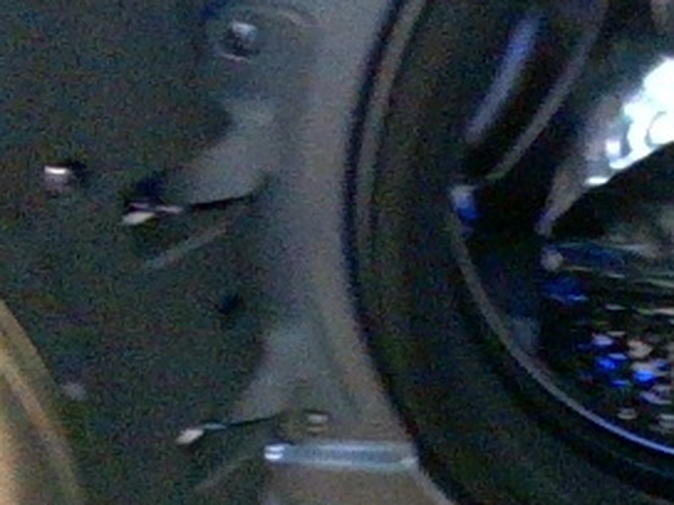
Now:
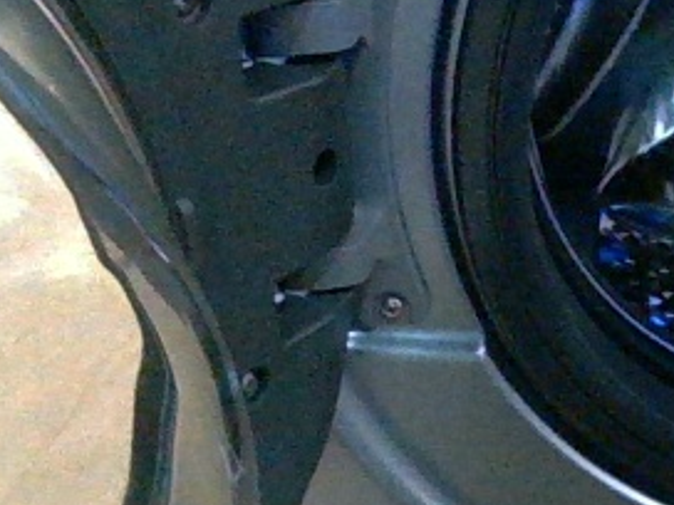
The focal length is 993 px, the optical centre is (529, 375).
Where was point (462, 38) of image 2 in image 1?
[371, 166]
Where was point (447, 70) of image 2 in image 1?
[358, 197]
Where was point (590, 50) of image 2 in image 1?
[533, 90]
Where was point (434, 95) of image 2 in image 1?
[346, 220]
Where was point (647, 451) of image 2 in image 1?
out of view
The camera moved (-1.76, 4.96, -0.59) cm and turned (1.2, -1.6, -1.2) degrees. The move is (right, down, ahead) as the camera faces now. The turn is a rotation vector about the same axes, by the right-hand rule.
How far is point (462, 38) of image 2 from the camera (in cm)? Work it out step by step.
In image 1: (371, 166)
Lens distortion: small
Corrected for the turn = (371, 166) rotated by (-1.2, 1.6, 1.2) degrees = (404, 185)
Disparity in y = 185 - 38 = 147 px
Pixels from centre = 185 - 375 = -190 px
Depth = (focal length × move down - pixels from centre × move ahead) / disparity = (993 × 4.96 - (-190) × (-0.59)) / 147 = (4925.28 - 112.1) / 147 = 4813.18 / 147 = 32.7 cm
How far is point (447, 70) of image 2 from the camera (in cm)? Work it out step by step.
In image 1: (358, 197)
Lens distortion: small
Corrected for the turn = (358, 197) rotated by (-1.2, 1.6, 1.2) degrees = (390, 216)
Disparity in y = 216 - 70 = 146 px
Pixels from centre = 216 - 375 = -159 px
Depth = (focal length × move down - pixels from centre × move ahead) / disparity = (993 × 4.96 - (-159) × (-0.59)) / 146 = (4925.28 - 93.81) / 146 = 4831.47 / 146 = 33.1 cm
